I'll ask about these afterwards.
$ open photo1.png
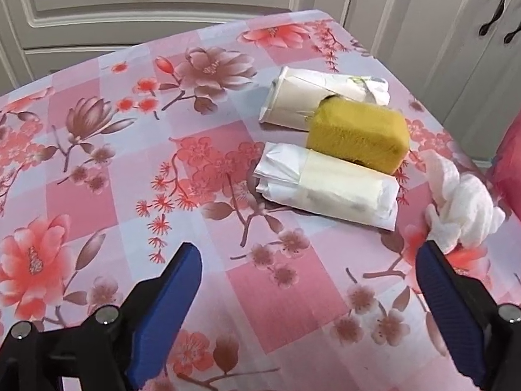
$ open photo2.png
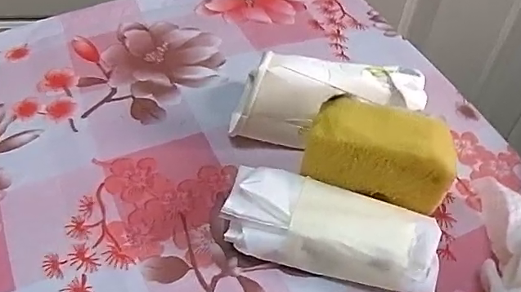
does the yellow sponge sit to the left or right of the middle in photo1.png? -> right
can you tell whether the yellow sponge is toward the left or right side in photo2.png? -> right
